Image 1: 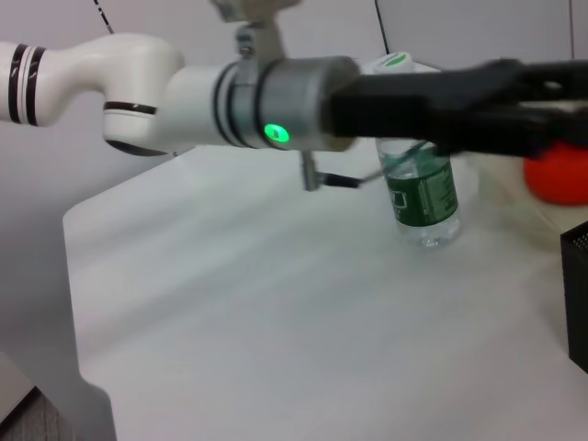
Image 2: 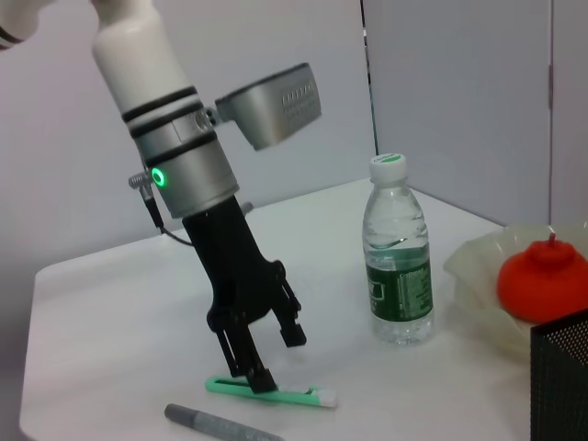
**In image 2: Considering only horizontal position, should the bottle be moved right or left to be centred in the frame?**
left

